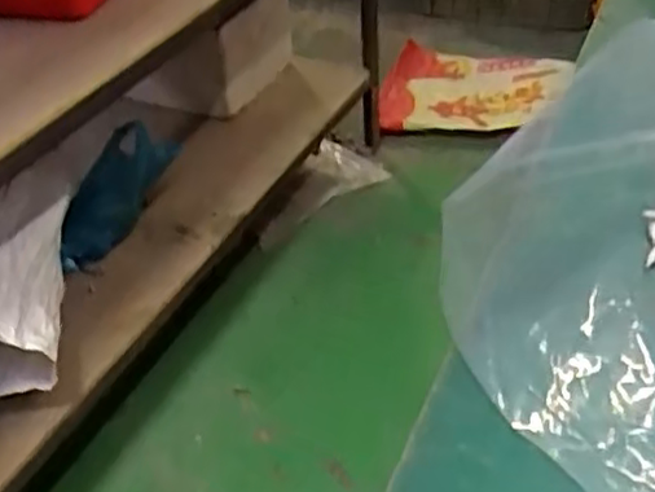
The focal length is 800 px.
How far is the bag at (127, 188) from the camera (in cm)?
131.9
